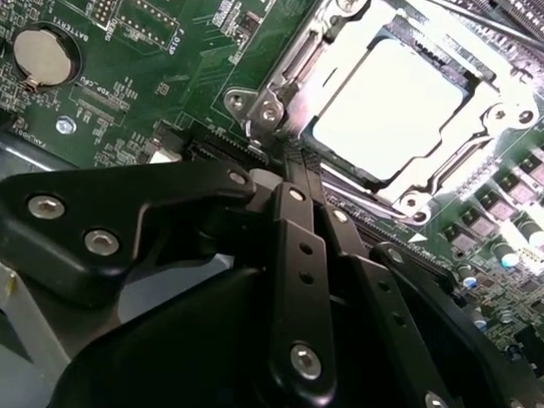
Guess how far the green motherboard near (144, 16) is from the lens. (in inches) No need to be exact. 5 in
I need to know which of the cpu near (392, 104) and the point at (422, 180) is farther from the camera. The point at (422, 180)
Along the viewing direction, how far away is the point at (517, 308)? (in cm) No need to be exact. 21 cm
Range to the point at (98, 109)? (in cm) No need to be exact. 15 cm
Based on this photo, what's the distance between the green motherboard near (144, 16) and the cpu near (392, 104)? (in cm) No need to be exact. 9 cm
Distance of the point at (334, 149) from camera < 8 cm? No
